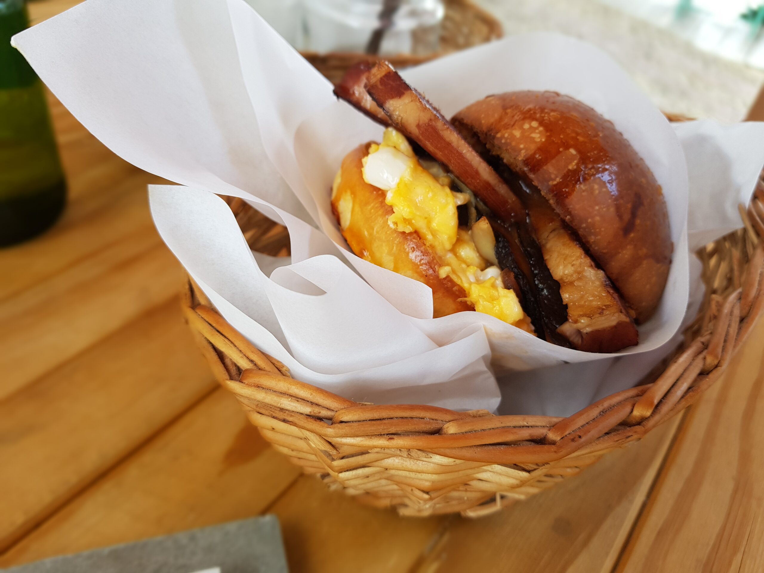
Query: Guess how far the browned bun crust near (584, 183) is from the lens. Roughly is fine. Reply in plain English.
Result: Seen from the camera, the browned bun crust near (584, 183) lies at a depth of 28 centimeters.
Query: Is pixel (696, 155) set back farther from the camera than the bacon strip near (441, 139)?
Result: Yes
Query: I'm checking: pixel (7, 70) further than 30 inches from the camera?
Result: No
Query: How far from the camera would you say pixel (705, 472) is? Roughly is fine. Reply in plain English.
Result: Pixel (705, 472) has a depth from the camera of 29 centimeters.
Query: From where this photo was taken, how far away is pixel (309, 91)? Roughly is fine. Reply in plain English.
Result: In this image, the depth of pixel (309, 91) is roughly 35 centimeters.
